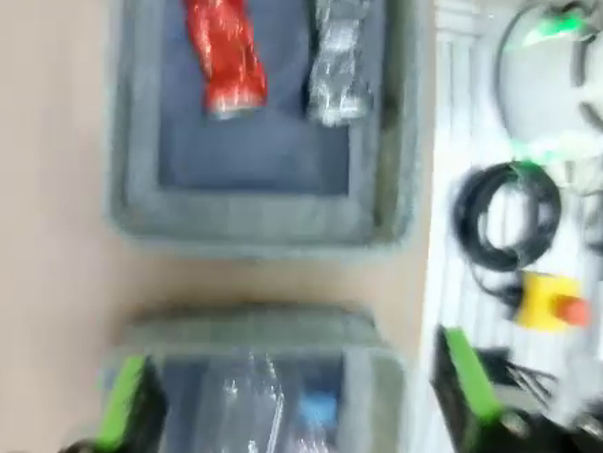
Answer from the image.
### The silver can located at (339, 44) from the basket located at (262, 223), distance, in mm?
155 millimeters

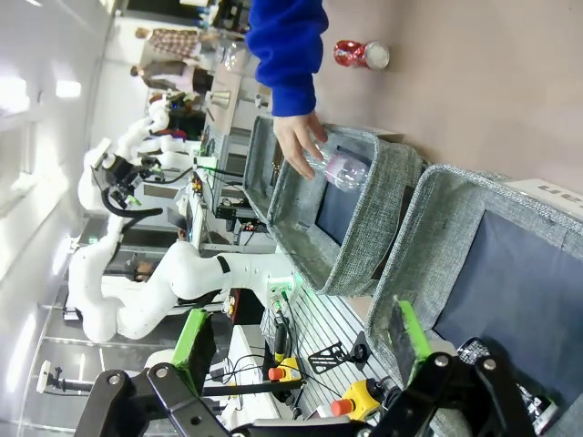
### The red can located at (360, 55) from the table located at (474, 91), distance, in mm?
219 millimeters

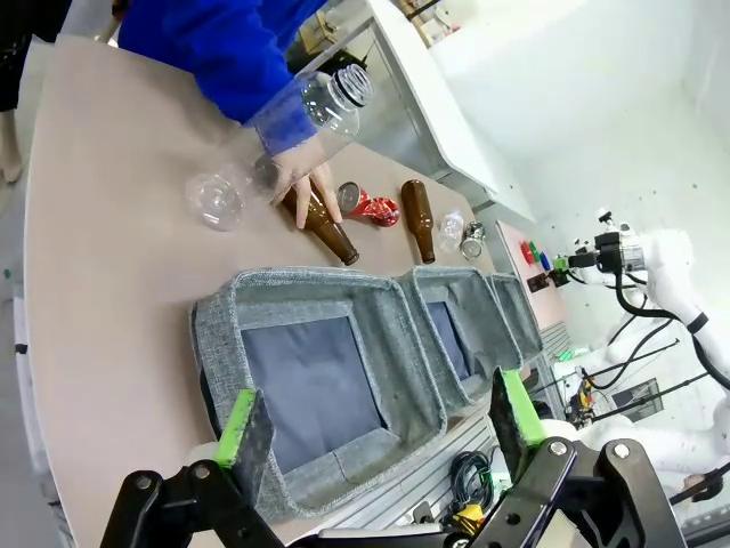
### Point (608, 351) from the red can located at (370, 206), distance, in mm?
1749 millimeters

